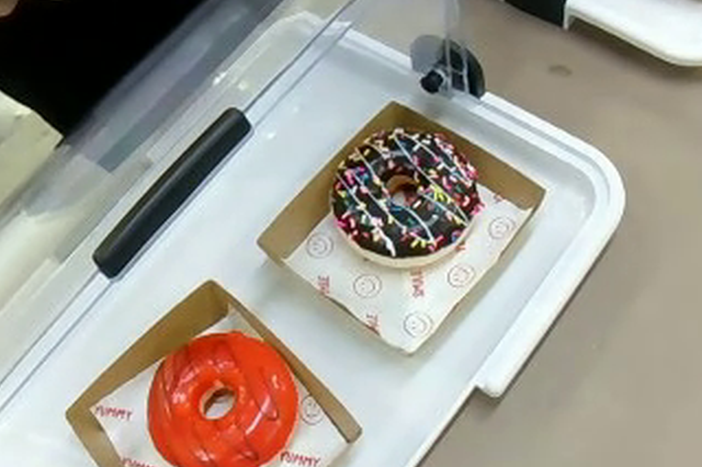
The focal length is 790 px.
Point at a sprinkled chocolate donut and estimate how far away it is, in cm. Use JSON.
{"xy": [406, 200], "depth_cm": 49.6}
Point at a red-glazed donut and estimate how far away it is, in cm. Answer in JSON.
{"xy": [216, 367], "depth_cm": 46.7}
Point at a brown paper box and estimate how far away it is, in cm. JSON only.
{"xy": [211, 301], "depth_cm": 49.9}
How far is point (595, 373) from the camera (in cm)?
46.6
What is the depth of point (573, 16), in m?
0.56
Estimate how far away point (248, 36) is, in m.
0.38
